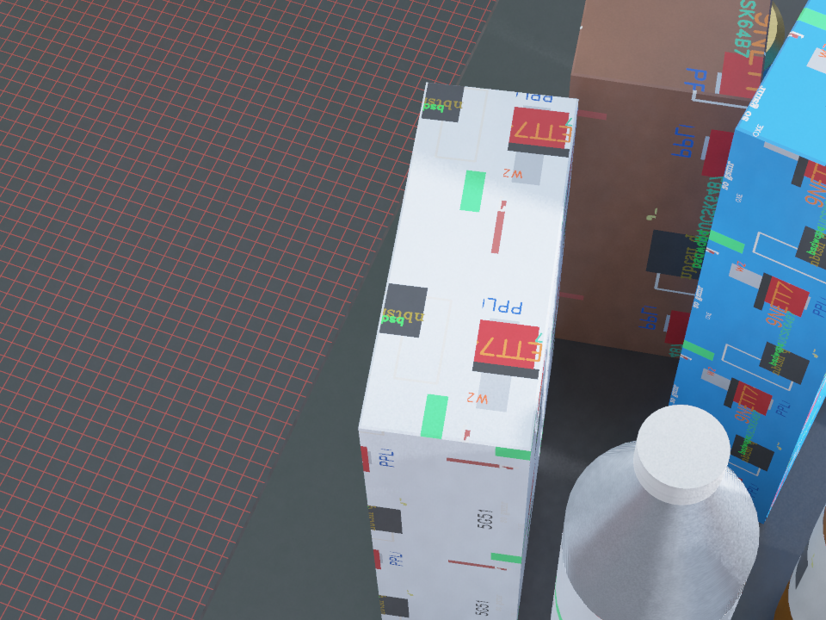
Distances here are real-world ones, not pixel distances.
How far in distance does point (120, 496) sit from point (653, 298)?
100.0cm

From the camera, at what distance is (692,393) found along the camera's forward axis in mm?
679

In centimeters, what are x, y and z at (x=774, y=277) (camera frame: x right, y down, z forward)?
(13.0, -1.2, 58.2)

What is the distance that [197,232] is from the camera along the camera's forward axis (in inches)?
70.73

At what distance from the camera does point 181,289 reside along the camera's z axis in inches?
69.25

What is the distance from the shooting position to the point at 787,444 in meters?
0.672

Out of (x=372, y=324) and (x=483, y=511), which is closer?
(x=483, y=511)

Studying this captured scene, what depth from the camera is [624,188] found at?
0.675 m

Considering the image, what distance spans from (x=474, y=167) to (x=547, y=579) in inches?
8.62

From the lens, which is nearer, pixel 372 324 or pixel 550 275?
pixel 550 275

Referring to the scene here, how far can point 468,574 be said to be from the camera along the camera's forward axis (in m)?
0.653

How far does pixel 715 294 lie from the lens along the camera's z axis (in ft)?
2.005

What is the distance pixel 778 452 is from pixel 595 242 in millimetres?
120

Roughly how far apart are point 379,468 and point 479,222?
0.096 meters

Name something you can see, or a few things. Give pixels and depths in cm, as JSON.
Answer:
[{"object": "bottle", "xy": [658, 527], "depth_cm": 54.3}]

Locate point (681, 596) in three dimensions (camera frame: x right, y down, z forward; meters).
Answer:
(0.092, 0.098, 0.558)

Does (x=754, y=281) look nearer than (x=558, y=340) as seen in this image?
Yes

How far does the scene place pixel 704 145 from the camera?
0.639 meters
